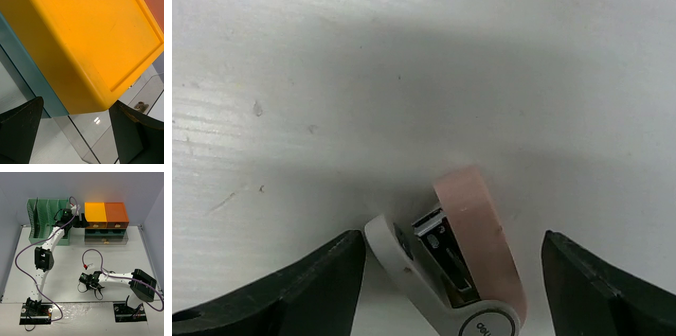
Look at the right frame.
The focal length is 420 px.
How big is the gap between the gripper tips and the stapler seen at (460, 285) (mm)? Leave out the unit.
17
